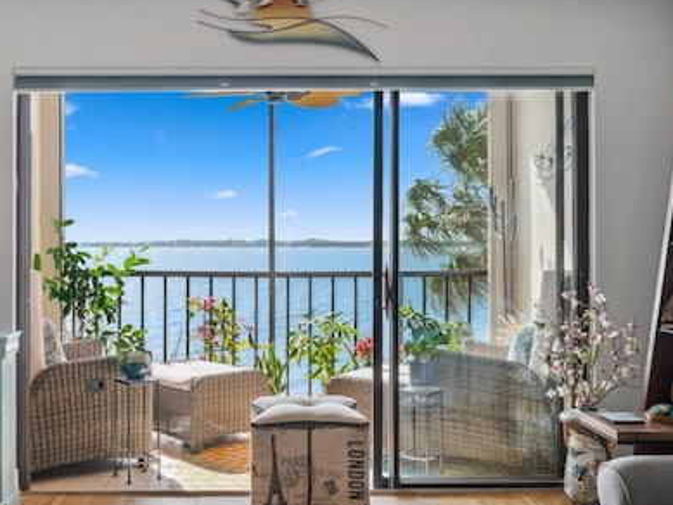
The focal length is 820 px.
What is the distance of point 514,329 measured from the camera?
419 centimetres

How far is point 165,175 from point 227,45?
3826mm

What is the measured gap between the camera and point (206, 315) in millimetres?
5876

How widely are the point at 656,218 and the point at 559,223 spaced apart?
46 cm

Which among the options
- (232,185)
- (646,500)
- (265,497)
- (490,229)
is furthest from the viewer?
(232,185)

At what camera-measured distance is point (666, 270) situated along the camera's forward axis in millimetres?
3652

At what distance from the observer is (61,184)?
19.6 ft

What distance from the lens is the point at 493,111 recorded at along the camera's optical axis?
413 centimetres

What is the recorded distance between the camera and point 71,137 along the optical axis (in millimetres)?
7327

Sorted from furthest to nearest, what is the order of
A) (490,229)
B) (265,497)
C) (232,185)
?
(232,185)
(490,229)
(265,497)

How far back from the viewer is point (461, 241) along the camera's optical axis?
13.6 feet

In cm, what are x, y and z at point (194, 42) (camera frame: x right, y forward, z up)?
(-68, 392, 101)

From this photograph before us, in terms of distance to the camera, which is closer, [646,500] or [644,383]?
[646,500]

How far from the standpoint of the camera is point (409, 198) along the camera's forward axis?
162 inches

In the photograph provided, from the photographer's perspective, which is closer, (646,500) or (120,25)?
(646,500)

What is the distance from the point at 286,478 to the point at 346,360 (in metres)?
2.33

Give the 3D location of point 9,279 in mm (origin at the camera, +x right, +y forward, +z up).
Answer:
(-1575, 3833, -129)

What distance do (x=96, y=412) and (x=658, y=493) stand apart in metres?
2.94

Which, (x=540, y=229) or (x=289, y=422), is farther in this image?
(x=540, y=229)

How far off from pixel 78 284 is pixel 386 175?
2.09 meters

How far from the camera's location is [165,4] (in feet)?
12.8

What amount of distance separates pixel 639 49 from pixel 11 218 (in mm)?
3177

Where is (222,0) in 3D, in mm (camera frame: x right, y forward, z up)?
(-552, 3935, 1215)
